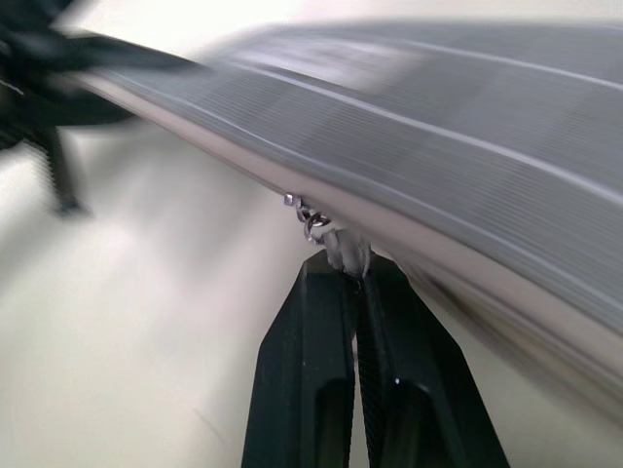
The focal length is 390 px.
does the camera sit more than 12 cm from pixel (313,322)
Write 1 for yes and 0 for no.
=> 0
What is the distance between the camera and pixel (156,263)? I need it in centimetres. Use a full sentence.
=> The camera is separated from pixel (156,263) by 17.0 cm.
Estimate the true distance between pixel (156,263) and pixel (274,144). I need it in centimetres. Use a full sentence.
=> The straight-line distance between pixel (156,263) and pixel (274,144) is 10.3 cm.
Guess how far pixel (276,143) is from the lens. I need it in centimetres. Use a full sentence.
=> The camera depth at pixel (276,143) is 9.5 cm.
